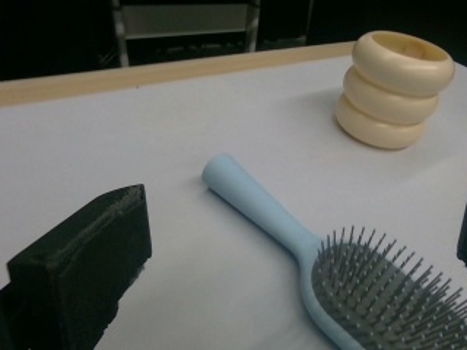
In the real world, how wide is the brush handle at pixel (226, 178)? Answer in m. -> Approx. 0.023 m.
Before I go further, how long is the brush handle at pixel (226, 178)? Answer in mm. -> Approx. 101 mm.
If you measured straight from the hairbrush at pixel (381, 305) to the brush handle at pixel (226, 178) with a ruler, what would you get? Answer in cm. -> Approx. 13.6 cm.
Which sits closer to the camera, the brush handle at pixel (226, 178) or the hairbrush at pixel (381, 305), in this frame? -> The hairbrush.
